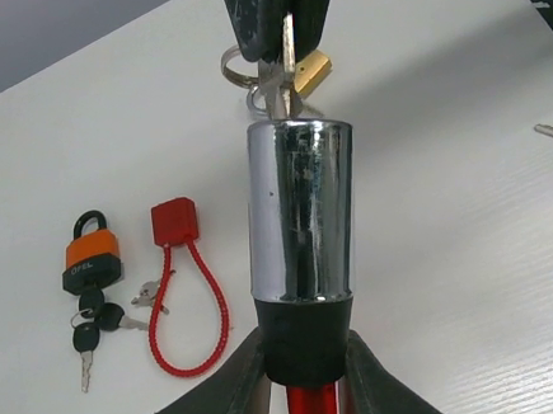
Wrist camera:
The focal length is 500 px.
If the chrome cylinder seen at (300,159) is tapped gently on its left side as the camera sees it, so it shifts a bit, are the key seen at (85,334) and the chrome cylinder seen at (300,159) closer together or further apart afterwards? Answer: Further apart
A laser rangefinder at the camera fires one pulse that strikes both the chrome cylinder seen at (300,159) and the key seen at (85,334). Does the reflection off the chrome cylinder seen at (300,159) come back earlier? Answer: Yes
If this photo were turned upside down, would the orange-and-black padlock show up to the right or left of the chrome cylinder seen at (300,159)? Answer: Right
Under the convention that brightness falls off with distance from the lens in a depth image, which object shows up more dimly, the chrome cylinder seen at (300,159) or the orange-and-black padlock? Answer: The orange-and-black padlock
